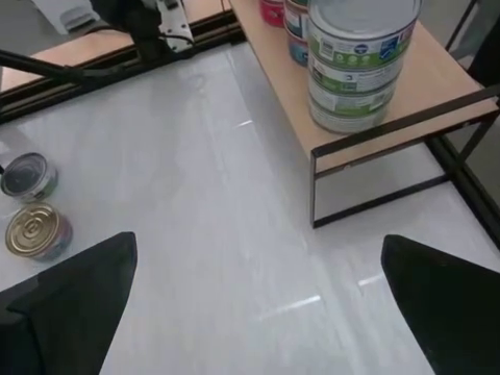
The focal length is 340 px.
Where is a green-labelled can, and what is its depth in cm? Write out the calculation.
Position in the image: (359, 29)
Endpoints: (308, 34), (410, 34)
Size in pixels = 410 − 308 = 102 px
Actual size ≈ 7.8 cm
Distance from the camera = focal length × actual size ÷ size in pixels = 340 × 7.8 ÷ 102 = 26.0 cm
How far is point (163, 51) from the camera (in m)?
0.66
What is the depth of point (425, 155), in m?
0.49
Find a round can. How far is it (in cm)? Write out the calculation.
Position in the image: (38, 235)
Endpoints: (15, 216), (61, 252)
Size in pixels = √((61 − 15)² + (252 − 216)²) = 58 px
Actual size ≈ 9.2 cm
Distance from the camera = focal length × actual size ÷ size in pixels = 340 × 9.2 ÷ 58 = 53.9 cm
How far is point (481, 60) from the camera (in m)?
1.39
